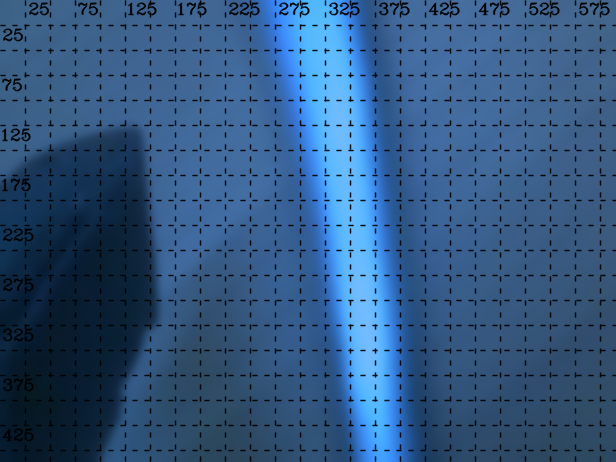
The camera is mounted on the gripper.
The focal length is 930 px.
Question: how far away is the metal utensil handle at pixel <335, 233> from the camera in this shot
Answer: 126 mm

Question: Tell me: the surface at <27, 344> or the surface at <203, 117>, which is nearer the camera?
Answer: The surface at <27, 344>

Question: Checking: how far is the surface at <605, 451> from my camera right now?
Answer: 119 mm

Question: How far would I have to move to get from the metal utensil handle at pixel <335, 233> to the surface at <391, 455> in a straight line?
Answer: 29 mm

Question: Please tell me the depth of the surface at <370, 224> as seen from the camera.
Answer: 127 mm

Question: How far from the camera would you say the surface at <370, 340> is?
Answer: 123 mm

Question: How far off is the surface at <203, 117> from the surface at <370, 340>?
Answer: 39 mm

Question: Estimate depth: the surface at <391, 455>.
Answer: 120 mm

